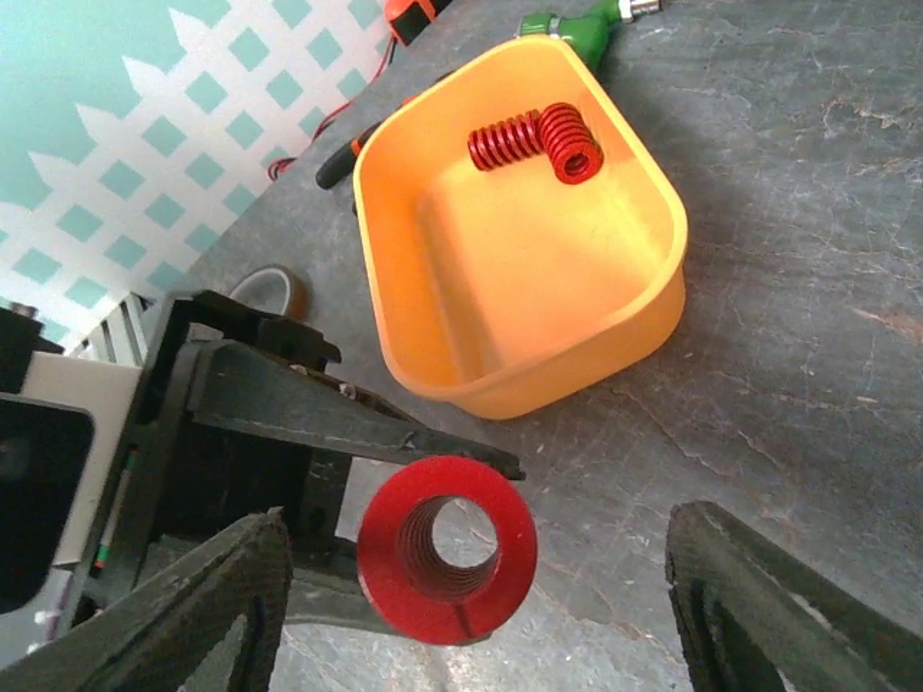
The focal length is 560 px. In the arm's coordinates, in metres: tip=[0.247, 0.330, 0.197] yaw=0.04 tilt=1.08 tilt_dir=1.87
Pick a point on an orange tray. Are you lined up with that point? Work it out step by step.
Orange tray: at (524, 284)
Going straight down, the gripper lands at: (656, 628)
Error right in the picture ≈ -0.045 m
Error up in the picture ≈ 0.194 m
Picture right, in the arm's axes = (cos(yaw), sin(yaw)) = (cos(0.04), sin(0.04)) = (0.999, 0.040)
Picture up, in the arm's axes = (-sin(yaw), cos(yaw)) = (-0.040, 0.999)
Move = error right × picture right + error up × picture up = -0.045 × (0.999, 0.040) + 0.194 × (-0.040, 0.999) = (-0.053, 0.192) m
New position = tip + move = (0.247, 0.330) + (-0.053, 0.192) = (0.194, 0.522) m
Length of the move = √((-0.053)² + 0.192²) = 0.199 m
Lined up (within 0.02 m)? 0.199 ≥ 0.02, so no
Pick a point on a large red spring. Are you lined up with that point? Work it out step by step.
Large red spring: at (511, 140)
Going straight down, the gripper lands at: (656, 628)
Error right in the picture ≈ -0.038 m
Error up in the picture ≈ 0.295 m
Picture right, in the arm's axes = (cos(yaw), sin(yaw)) = (cos(0.04), sin(0.04)) = (0.999, 0.040)
Picture up, in the arm's axes = (-sin(yaw), cos(yaw)) = (-0.040, 0.999)
Move = error right × picture right + error up × picture up = -0.038 × (0.999, 0.040) + 0.295 × (-0.040, 0.999) = (-0.050, 0.293) m
New position = tip + move = (0.247, 0.330) + (-0.050, 0.293) = (0.197, 0.623) m
Length of the move = √((-0.050)² + 0.293²) = 0.297 m
Lined up (within 0.02 m)? 0.297 ≥ 0.02, so no
